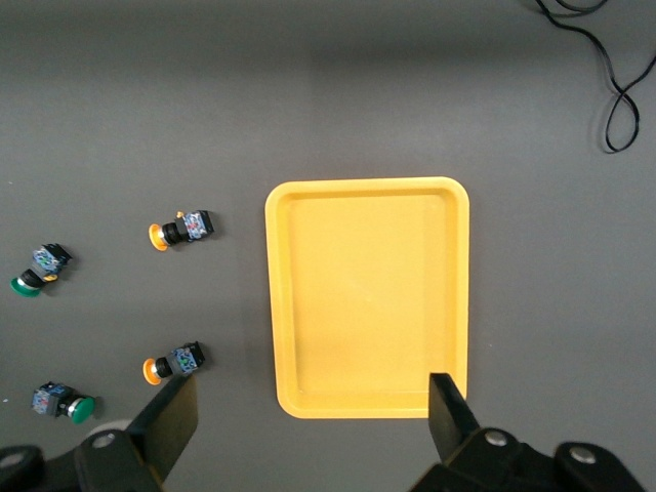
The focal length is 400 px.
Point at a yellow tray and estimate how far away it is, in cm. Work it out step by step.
Location: (370, 253)
Edge pixels: (366, 179), (366, 417)
Span in the image = 417 - 179 = 238 px
Actual span ≈ 33.2 cm
Depth = focal length · actual span / span in the image = 400 · 33.2 / 238 = 55.8 cm
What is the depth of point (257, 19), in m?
0.520
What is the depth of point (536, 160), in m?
0.522
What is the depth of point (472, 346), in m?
0.562
